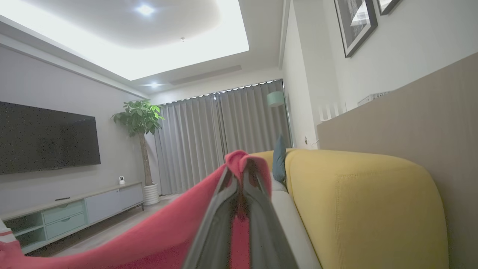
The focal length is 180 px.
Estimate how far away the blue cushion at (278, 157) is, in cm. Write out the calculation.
Physical size ≈ 45.9 cm
Edges: (278, 138), (278, 181)
Apparent size = 181 − 138 = 43 px
Depth = focal length × physical size ÷ apparent size = 180 × 45.9 ÷ 43 = 192.1 cm
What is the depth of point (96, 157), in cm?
260.6
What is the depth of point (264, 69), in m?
3.771
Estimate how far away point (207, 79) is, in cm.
395.3
